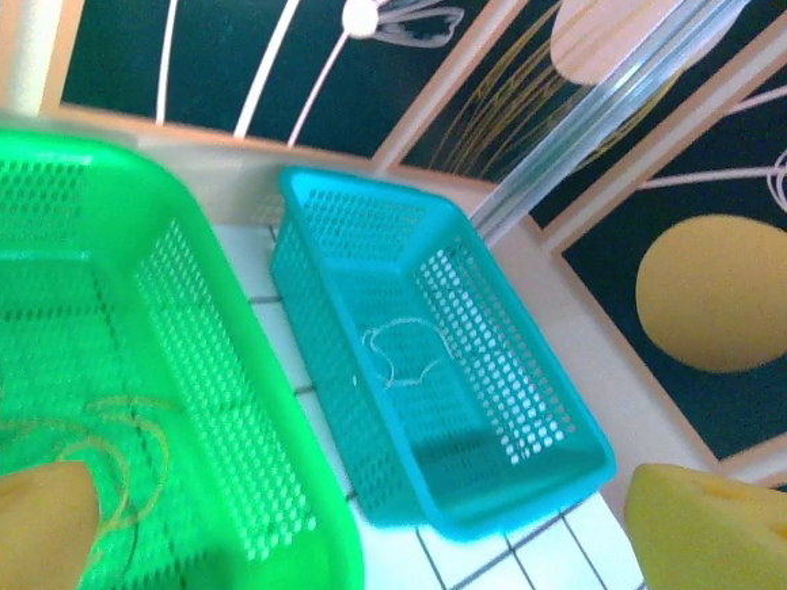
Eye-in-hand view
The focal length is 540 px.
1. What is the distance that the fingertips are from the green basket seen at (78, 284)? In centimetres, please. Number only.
39.0
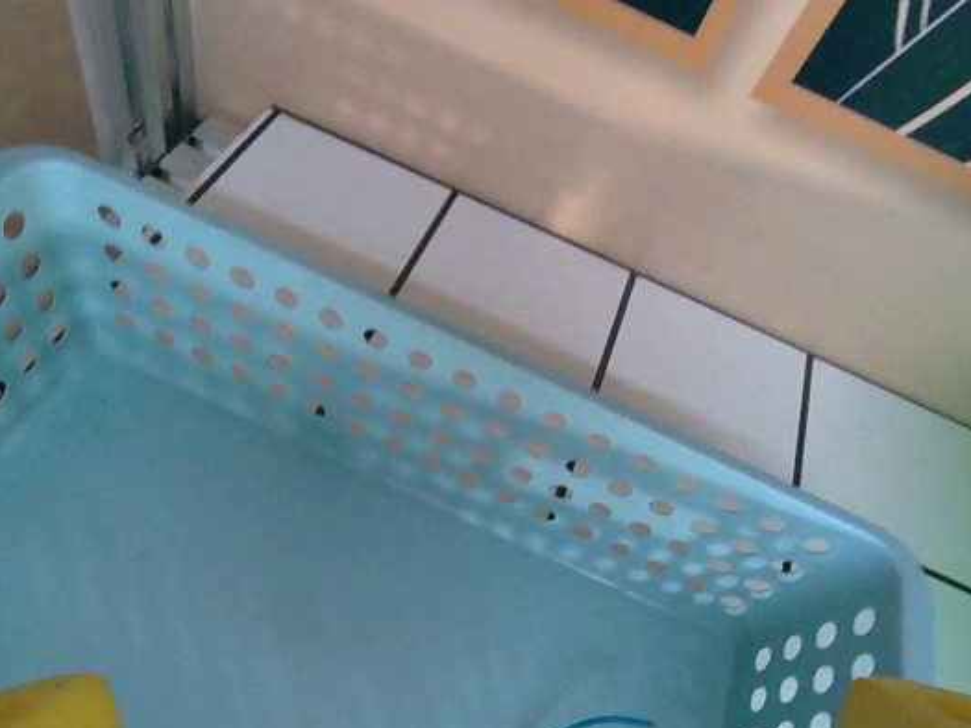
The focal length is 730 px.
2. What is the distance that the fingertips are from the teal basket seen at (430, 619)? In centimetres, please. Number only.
15.6
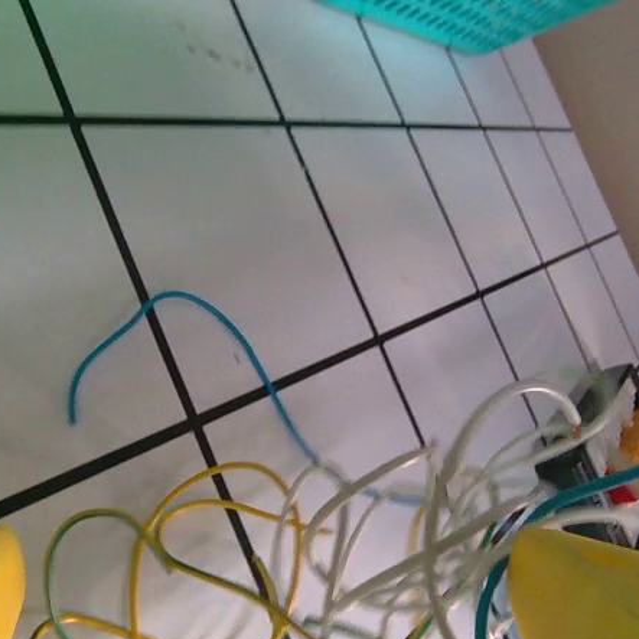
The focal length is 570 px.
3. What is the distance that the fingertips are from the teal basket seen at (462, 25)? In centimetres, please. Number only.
35.8
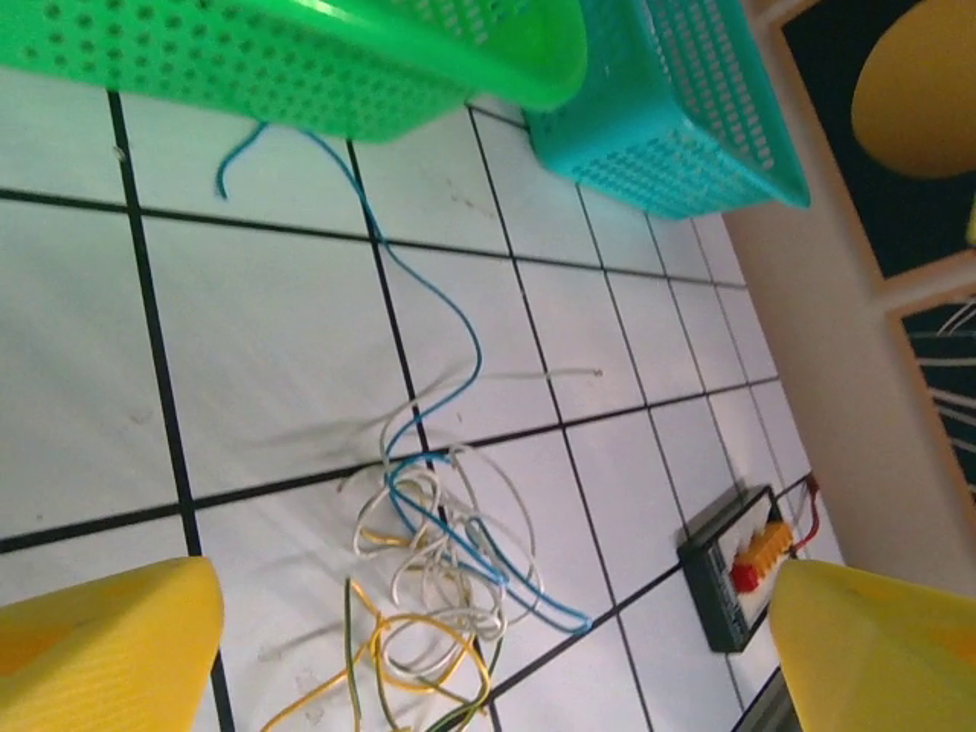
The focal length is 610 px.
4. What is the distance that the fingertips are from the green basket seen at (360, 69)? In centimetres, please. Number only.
18.4
